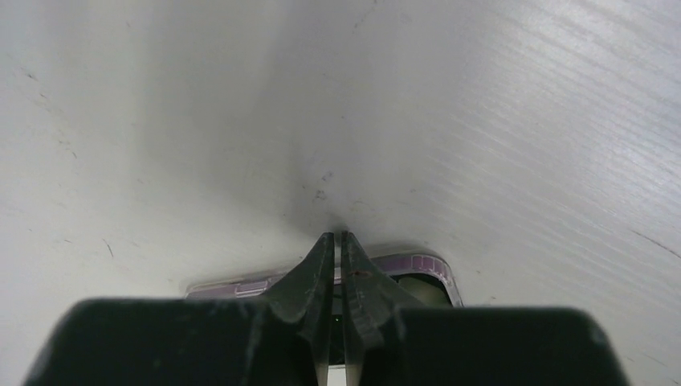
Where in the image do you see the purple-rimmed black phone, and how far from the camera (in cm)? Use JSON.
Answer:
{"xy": [405, 265], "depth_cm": 14.8}

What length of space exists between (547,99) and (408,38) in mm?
46

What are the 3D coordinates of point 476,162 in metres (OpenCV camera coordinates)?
(0.047, -0.012, 0.120)

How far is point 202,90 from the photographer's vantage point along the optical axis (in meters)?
0.122

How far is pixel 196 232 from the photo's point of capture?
0.554 feet

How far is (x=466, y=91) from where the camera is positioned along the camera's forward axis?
4.19 inches

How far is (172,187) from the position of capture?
0.153 m

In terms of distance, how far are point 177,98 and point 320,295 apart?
0.297ft

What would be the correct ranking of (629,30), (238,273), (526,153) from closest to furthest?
(629,30) → (526,153) → (238,273)

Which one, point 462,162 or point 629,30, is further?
point 462,162

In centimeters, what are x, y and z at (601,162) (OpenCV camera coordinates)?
(8.5, -1.1, 11.2)

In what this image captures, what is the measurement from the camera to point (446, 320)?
0.108 feet

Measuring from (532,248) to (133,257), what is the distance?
20.0cm

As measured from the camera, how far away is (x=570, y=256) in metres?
0.138

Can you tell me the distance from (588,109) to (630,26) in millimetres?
23

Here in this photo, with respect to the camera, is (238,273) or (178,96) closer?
(178,96)

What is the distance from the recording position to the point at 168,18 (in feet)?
0.355

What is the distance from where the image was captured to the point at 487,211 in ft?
0.433
